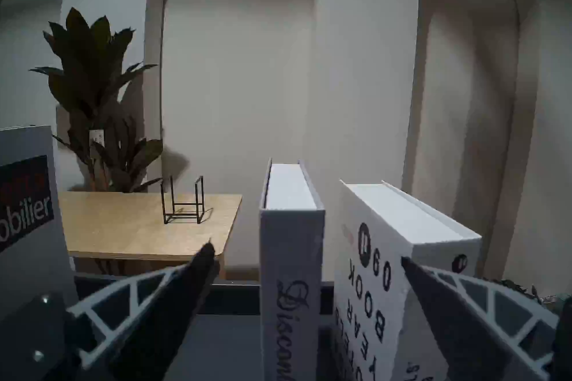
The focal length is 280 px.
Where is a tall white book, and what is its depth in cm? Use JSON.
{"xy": [291, 210], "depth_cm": 12.6}
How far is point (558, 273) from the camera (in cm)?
170.9
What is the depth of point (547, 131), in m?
1.47
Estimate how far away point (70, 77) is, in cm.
94.2
